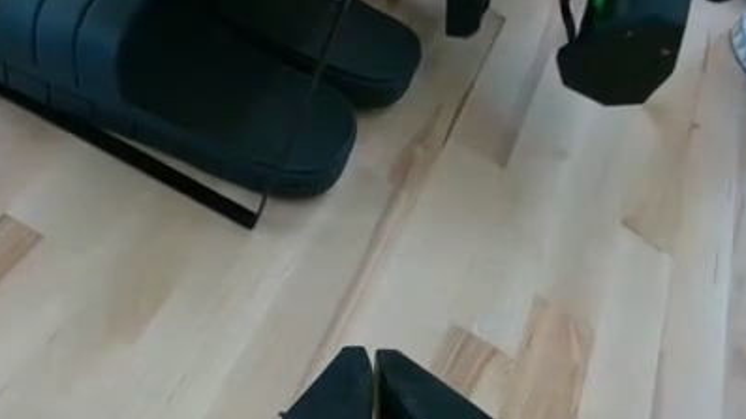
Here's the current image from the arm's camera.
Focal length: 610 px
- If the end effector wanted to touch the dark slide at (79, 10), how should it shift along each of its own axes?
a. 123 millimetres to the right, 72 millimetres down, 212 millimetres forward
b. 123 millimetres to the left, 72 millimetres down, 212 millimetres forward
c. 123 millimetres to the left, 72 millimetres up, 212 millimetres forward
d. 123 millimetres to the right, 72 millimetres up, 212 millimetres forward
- c.
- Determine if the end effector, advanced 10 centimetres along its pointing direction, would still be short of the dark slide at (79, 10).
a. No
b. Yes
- b.
